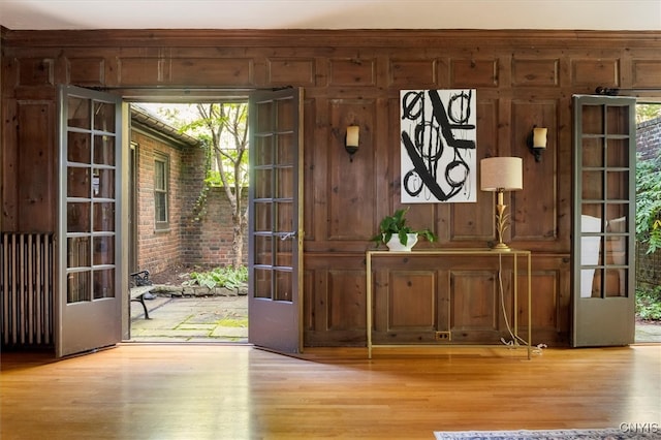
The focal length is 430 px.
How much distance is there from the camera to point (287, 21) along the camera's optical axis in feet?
12.4

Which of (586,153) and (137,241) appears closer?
(586,153)

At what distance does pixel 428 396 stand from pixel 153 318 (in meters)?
3.82

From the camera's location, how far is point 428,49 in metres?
4.02

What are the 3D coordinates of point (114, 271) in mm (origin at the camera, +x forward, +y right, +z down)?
(3996, -2001, 473)

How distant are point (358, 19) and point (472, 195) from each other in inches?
73.7

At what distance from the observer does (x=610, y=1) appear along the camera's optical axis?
344 centimetres

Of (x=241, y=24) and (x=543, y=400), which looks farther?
(x=241, y=24)

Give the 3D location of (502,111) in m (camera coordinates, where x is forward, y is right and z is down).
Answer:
(4.01, 1.60, -1.01)

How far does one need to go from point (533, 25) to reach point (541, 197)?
155 cm

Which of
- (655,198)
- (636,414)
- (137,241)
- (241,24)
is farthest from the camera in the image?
(137,241)

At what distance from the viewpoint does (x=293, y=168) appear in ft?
12.5

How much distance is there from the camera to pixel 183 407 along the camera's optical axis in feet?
8.80

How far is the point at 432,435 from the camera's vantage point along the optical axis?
7.70 ft

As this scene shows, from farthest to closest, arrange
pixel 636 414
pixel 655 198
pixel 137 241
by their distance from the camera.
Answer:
pixel 137 241 → pixel 655 198 → pixel 636 414

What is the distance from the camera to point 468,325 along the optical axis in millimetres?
4027

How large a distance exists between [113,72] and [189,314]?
307 centimetres

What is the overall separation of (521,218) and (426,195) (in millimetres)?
915

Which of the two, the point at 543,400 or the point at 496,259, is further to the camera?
the point at 496,259

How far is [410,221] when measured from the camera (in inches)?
158

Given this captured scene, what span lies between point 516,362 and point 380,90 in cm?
265

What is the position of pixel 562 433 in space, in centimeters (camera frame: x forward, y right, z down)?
(236, 127, 116)

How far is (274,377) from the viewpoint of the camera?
3.19 metres
